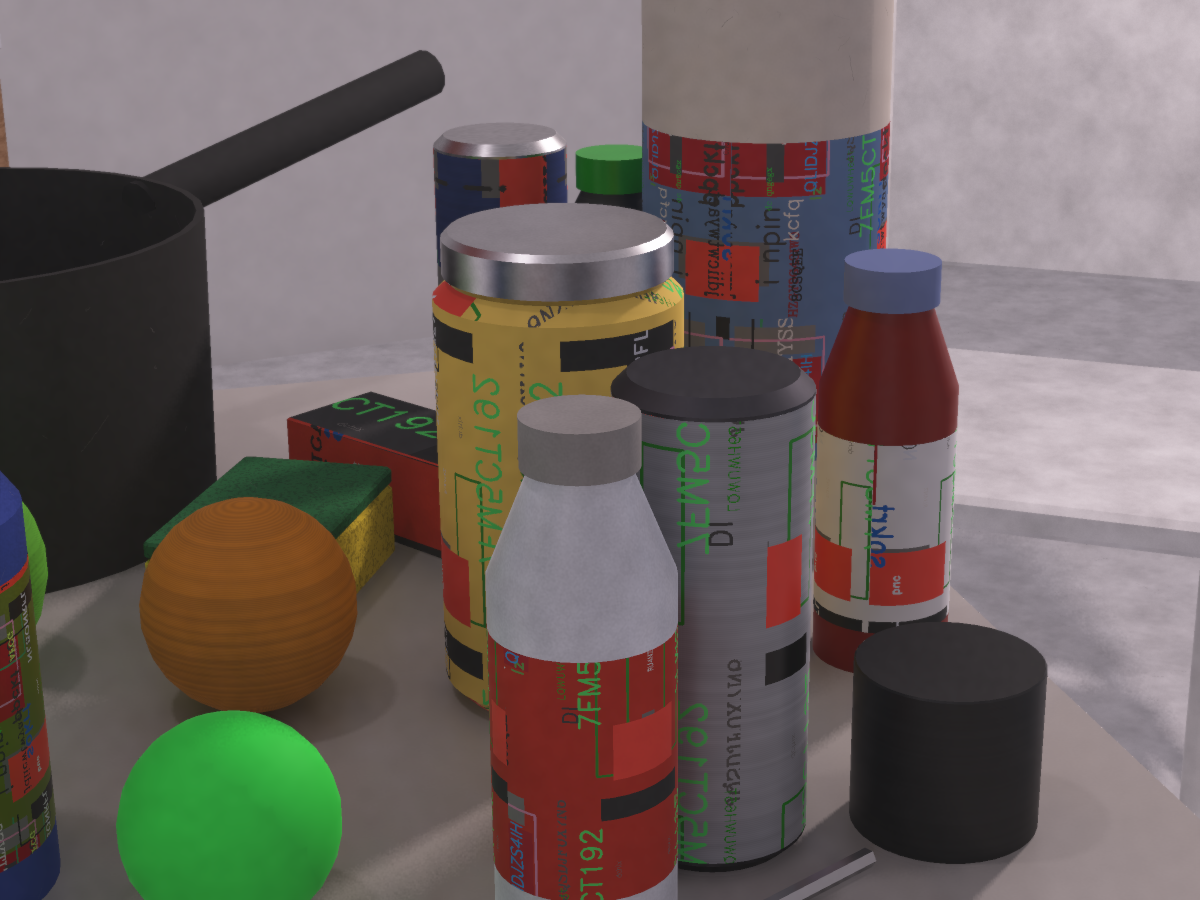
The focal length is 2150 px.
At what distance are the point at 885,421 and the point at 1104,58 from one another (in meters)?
1.437

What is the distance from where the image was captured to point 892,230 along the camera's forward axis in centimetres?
212.6

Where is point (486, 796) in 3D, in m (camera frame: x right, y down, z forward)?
(-0.033, 0.100, 0.618)

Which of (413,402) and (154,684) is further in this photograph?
(413,402)

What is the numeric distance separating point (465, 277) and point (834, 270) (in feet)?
0.566

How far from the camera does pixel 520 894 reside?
0.542 meters

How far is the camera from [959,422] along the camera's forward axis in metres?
1.941

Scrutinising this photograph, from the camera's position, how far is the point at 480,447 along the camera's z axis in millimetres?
631

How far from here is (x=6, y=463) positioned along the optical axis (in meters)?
0.738

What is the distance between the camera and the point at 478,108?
374.6 cm

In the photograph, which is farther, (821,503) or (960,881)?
(821,503)

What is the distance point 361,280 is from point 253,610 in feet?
10.348

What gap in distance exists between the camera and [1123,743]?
2339mm

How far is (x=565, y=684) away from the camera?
0.515 meters

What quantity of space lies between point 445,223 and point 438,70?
150mm

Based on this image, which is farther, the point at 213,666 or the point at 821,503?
the point at 821,503

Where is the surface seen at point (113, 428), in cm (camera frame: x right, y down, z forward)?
(-17.2, -0.8, 76.1)

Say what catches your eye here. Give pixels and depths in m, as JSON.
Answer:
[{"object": "bottle", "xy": [583, 666], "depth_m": 0.513}]
